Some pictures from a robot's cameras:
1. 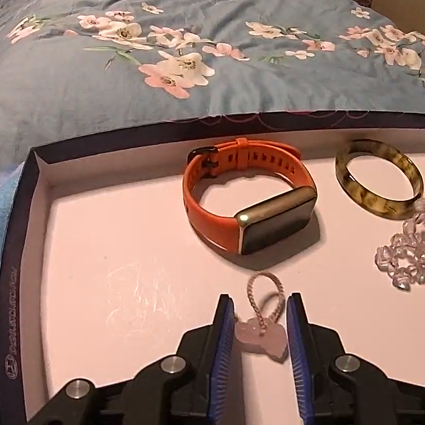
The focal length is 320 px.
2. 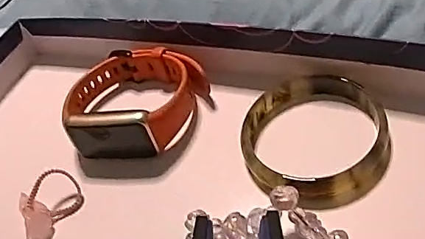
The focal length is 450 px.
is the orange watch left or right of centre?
left
